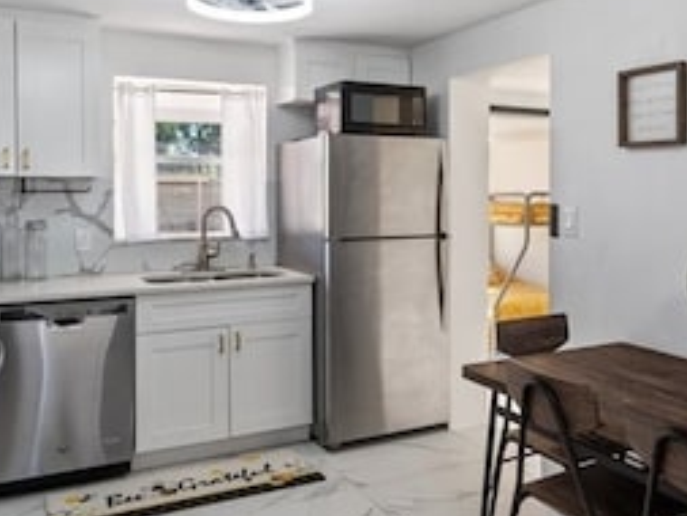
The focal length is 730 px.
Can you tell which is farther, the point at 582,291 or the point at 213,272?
the point at 213,272

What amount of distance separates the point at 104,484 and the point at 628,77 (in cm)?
282

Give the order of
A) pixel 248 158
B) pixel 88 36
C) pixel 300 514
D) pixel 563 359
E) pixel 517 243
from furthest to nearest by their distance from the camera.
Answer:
pixel 517 243
pixel 248 158
pixel 88 36
pixel 300 514
pixel 563 359

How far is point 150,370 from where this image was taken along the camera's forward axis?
346cm

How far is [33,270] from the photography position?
150 inches

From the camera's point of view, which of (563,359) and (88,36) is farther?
(88,36)

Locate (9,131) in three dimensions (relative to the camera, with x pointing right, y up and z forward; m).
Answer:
(-1.56, 0.61, 3.49)

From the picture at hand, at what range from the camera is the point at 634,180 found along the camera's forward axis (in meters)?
2.74

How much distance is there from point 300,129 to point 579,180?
74.4 inches

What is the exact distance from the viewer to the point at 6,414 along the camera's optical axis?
10.5ft

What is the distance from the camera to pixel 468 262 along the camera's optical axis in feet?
13.1

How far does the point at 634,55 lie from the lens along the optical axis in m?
2.71

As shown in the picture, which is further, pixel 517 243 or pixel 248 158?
pixel 517 243

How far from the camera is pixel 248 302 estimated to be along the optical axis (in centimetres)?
365

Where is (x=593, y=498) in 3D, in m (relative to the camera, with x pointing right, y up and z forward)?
(0.73, -0.68, 2.12)

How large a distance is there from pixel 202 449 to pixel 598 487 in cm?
205

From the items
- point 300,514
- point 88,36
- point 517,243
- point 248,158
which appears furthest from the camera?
point 517,243

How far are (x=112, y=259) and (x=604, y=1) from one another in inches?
110

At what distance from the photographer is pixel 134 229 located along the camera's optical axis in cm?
409

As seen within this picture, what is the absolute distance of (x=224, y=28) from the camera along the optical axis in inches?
149

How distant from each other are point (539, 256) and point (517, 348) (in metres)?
3.37

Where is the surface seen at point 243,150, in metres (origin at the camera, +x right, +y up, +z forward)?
(-0.58, 0.65, 4.31)

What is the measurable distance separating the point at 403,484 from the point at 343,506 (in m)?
0.33
